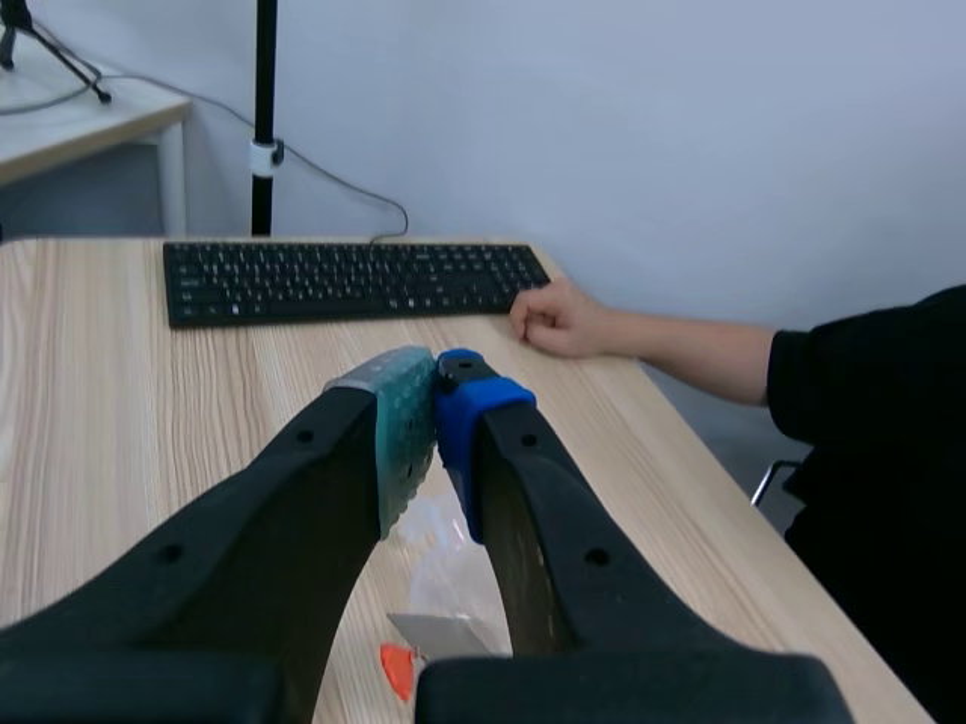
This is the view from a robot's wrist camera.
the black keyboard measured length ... 16 inches.
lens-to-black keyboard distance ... 24 inches.
